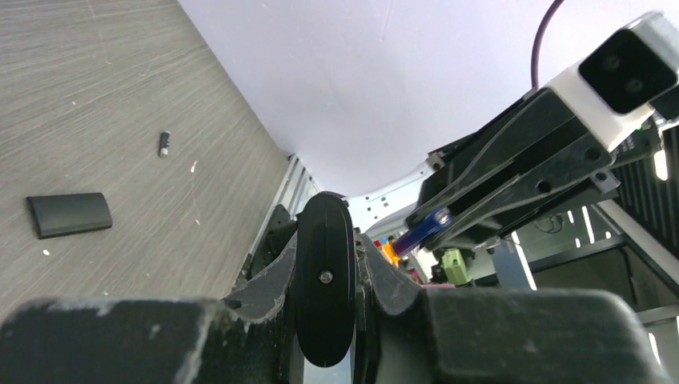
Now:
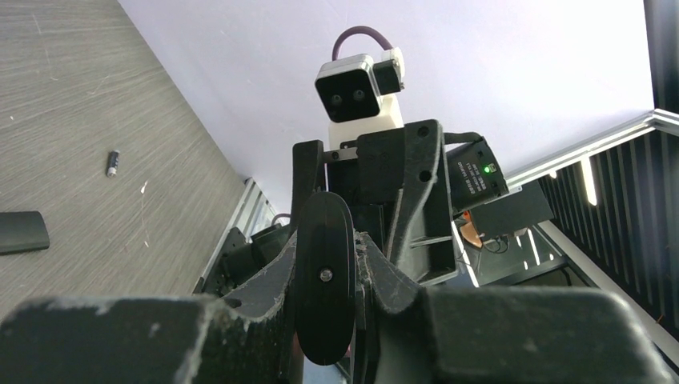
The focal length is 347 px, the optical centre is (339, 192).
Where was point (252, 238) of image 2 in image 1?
[296, 215]
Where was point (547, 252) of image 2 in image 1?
[603, 230]
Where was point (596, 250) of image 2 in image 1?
[663, 230]
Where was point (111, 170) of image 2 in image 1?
[163, 151]
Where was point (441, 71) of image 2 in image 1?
[496, 37]
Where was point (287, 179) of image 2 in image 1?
[330, 155]
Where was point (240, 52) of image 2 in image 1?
[282, 26]
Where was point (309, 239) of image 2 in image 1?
on the gripper
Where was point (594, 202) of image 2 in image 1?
[664, 177]
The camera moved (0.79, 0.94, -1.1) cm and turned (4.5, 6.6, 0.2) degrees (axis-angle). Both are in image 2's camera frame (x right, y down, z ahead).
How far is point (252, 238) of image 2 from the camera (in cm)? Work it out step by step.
In image 1: (296, 215)
Lens distortion: small
Without the rotation = (296, 215) rotated by (-4.5, -6.6, -0.2) degrees = (254, 244)
Shift in y = 244 - 238 = 6 px, too small to triangulate
Depth ≈ 56.5 cm
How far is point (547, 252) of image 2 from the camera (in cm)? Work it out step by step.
In image 1: (603, 230)
Lens distortion: small
Without the rotation = (603, 230) rotated by (-4.5, -6.6, -0.2) degrees = (547, 253)
Shift in y = 253 - 252 = 1 px, too small to triangulate
Depth ≈ 452.3 cm
